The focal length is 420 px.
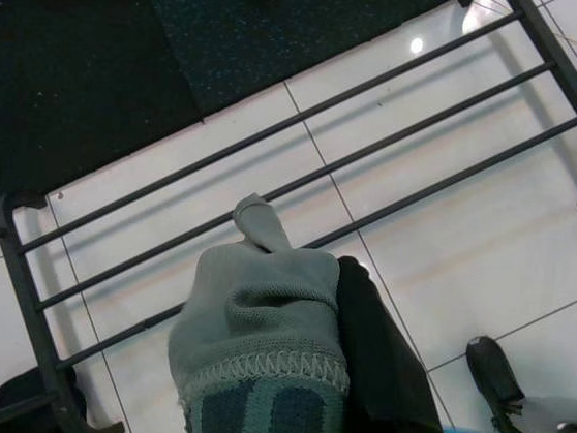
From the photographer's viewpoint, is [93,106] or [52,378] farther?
[93,106]

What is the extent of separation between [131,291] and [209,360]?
794 mm

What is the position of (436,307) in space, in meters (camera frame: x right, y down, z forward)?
(0.274, 0.168, 0.766)

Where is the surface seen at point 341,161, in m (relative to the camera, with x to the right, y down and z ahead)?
(0.089, -0.092, 0.700)

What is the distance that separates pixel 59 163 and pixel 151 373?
44.8 cm

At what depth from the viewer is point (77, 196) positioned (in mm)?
831

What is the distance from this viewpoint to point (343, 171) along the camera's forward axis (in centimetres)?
80.5

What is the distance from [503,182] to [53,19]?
0.972m

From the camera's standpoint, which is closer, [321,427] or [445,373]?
[321,427]

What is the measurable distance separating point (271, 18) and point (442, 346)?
2.360 feet

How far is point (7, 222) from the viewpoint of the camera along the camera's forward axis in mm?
706

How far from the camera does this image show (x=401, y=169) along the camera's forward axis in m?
0.794

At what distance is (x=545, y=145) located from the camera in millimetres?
791

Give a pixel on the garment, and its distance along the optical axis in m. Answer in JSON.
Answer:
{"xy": [263, 358], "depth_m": 0.066}

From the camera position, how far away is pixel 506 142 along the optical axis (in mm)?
787

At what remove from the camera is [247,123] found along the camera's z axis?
2.727ft

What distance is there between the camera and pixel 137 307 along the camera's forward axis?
79.5 cm
